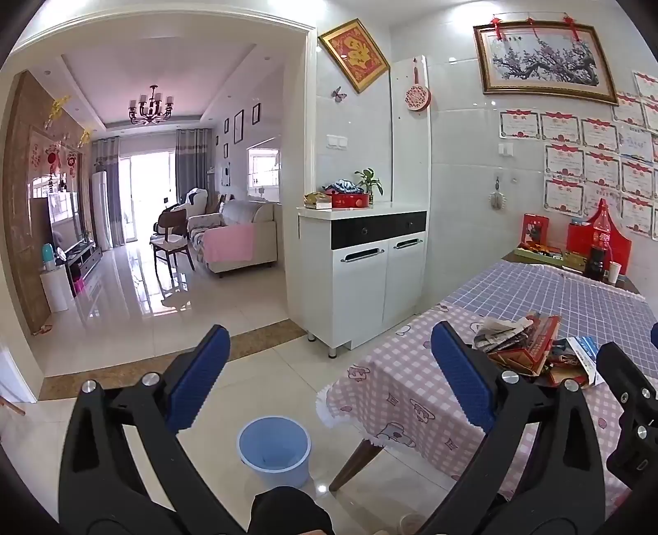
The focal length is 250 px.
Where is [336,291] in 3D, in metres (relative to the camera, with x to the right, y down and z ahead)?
(0.028, 0.194, 1.321)

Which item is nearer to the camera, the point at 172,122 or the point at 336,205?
the point at 336,205

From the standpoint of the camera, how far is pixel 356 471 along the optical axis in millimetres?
548

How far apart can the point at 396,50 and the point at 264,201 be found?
8.026ft

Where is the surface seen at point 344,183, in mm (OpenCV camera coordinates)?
(77, -396, 1399)

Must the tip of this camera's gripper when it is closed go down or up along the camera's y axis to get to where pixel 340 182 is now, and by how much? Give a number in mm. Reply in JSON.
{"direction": "up", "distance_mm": 445}

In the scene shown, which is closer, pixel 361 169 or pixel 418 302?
pixel 361 169

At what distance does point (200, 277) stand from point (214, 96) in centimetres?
299.2

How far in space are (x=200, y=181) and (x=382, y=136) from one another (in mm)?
4856

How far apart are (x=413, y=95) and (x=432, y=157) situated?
491mm

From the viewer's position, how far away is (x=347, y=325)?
1.44 meters

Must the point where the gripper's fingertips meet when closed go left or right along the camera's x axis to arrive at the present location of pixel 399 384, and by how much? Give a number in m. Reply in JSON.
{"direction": "right", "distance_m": 0.110}

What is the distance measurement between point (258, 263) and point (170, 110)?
269.4 cm

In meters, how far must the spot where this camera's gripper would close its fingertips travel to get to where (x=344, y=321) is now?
1.34

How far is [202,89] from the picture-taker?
2.96m

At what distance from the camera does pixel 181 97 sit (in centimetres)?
306.8

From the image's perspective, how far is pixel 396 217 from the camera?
151.8 centimetres

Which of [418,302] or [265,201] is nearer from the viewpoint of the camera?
[418,302]

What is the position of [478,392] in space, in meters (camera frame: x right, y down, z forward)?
(0.053, 0.050, 0.070)

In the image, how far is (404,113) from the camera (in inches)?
65.92

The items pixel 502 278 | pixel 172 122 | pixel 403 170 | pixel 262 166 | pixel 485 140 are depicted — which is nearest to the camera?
pixel 502 278

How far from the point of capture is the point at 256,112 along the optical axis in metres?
3.08

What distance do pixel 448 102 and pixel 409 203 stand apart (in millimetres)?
829

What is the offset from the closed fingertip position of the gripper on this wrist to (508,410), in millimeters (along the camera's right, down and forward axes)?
(54, 13, -79)

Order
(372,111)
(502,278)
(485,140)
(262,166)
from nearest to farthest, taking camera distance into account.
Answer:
(502,278)
(485,140)
(372,111)
(262,166)

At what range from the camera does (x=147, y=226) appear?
14.842 ft

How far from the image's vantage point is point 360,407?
467 millimetres
